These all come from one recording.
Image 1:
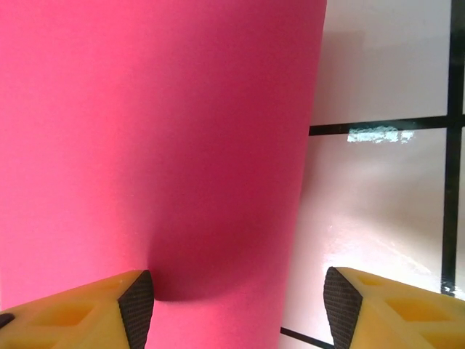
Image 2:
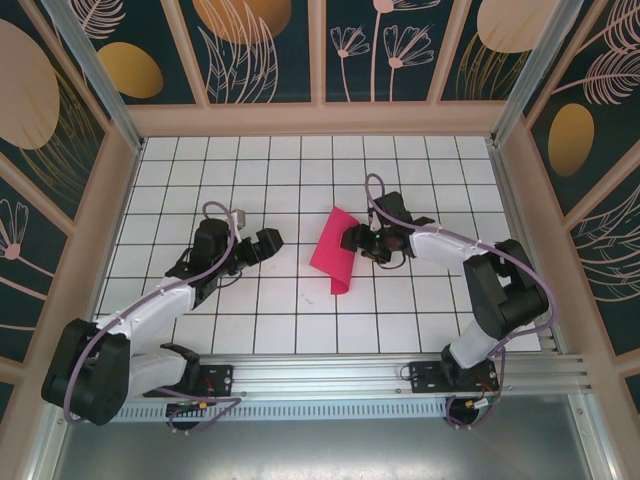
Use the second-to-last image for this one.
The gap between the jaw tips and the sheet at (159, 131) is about 0.054 meters.
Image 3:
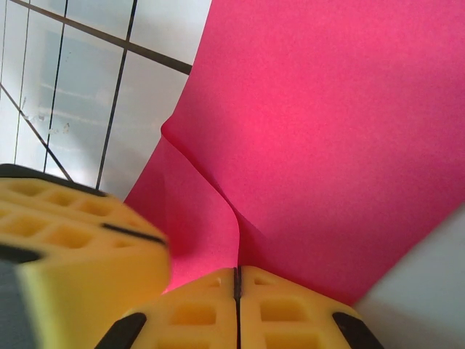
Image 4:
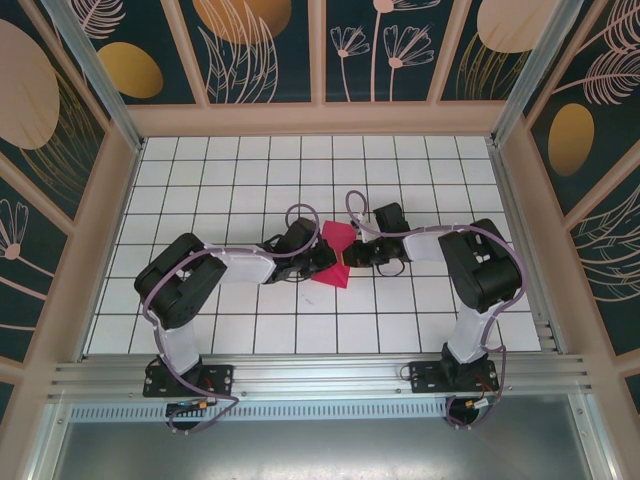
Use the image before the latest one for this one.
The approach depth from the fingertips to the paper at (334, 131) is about 0.005 meters.
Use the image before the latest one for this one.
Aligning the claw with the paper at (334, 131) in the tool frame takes 0.025 meters to the right and 0.050 meters up.
